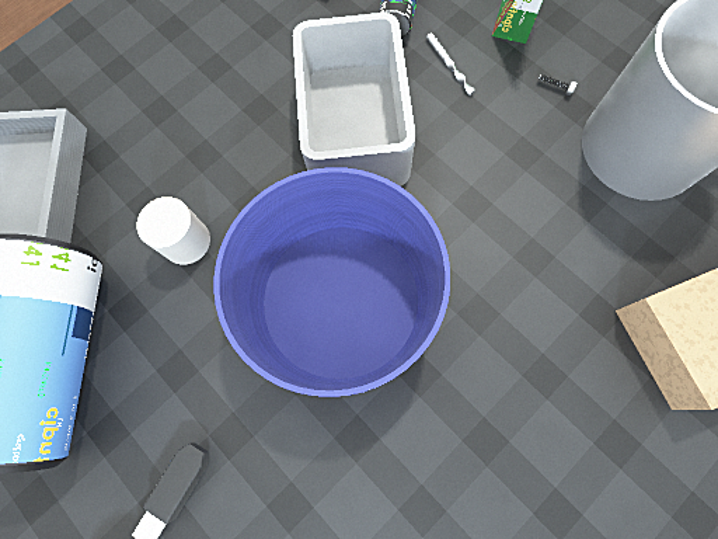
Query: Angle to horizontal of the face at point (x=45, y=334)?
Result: Around 55°
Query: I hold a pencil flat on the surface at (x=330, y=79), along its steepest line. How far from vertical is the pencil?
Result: Around 90°
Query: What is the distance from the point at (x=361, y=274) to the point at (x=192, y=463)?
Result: Around 5.8 inches
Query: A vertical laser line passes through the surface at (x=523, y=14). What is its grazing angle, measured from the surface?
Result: Around 0°
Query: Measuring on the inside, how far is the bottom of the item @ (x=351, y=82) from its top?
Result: Around 1.7 inches
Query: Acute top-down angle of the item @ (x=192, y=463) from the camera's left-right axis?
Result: Around 61°
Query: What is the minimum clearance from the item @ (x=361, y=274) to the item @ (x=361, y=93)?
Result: Around 0.6 inches
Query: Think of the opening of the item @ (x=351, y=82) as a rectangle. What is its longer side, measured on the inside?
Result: Around 3.6 inches
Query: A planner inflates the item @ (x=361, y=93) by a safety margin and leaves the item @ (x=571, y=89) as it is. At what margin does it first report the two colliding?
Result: Around 3.9 inches
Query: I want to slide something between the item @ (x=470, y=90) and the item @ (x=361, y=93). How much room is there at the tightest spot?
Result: Around 1.3 inches
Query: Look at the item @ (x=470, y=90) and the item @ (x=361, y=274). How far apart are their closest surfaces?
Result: Around 4.8 inches
